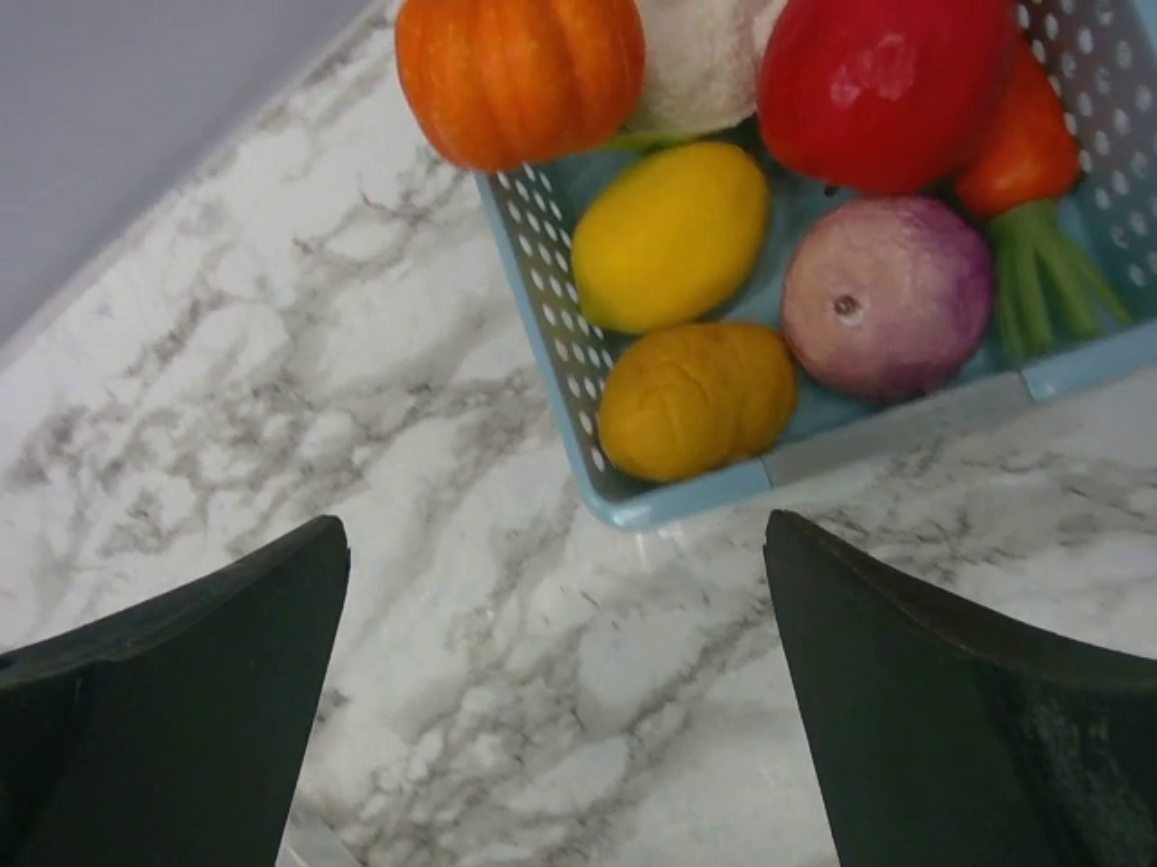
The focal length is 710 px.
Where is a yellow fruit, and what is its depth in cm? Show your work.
Position in the image: (669, 242)
Endpoints: (573, 263), (768, 211)
Size in the image = √((768 − 573)² + (263 − 211)²) = 202 px
Real size ≈ 7.9 cm
Depth = focal length × real size ÷ size in the image = 710 × 7.9 ÷ 202 = 27.8 cm
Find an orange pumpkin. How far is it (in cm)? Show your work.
Position in the image: (512, 82)
Endpoints: (402, 85), (640, 85)
Size in the image = 640 − 402 = 238 px
Real size ≈ 7.7 cm
Depth = focal length × real size ÷ size in the image = 710 × 7.7 ÷ 238 = 23.0 cm
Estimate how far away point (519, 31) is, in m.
0.203
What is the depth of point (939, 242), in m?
0.232
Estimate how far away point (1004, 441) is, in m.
0.281
